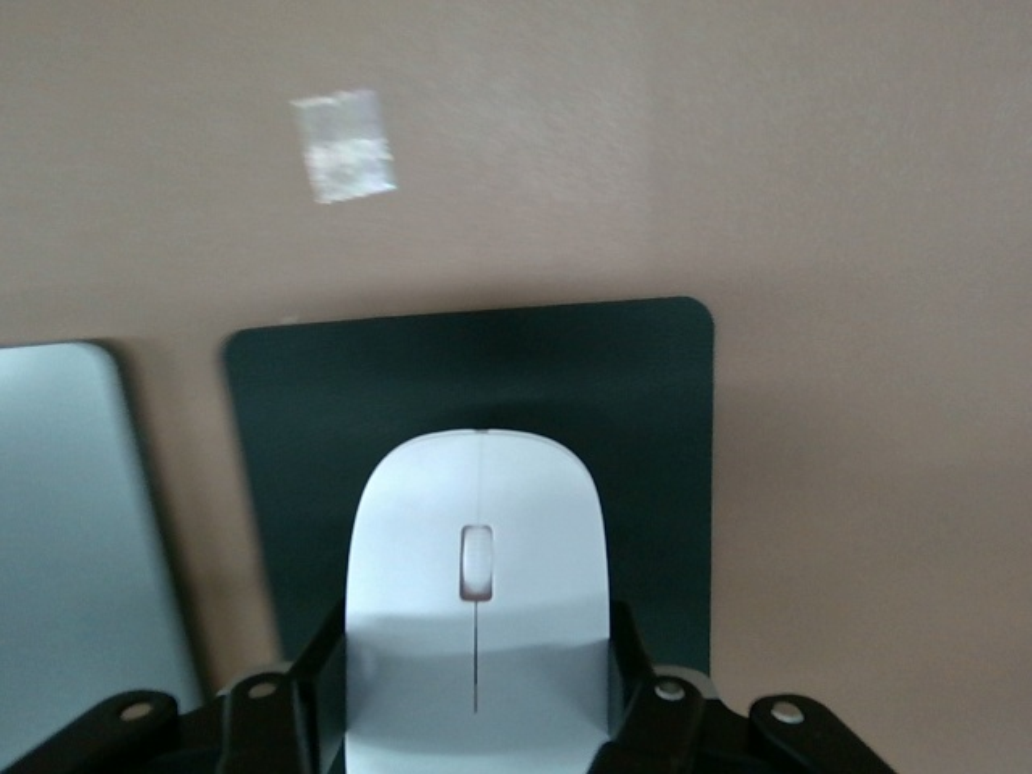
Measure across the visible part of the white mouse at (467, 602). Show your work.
Physical size ≈ 5.7 cm
Edge pixels: (345, 602), (608, 602)
Size in the image = 608 - 345 = 263 px
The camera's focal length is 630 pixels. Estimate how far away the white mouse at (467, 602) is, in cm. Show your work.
Depth = focal length × physical size / size in the image = 630 × 5.7 / 263 = 13.7 cm
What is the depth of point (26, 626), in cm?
22.1
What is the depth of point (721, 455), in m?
0.217
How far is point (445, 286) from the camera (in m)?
0.199
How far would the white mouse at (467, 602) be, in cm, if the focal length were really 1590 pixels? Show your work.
Depth = focal length × physical size / size in the image = 1590 × 5.7 / 263 = 34.5 cm
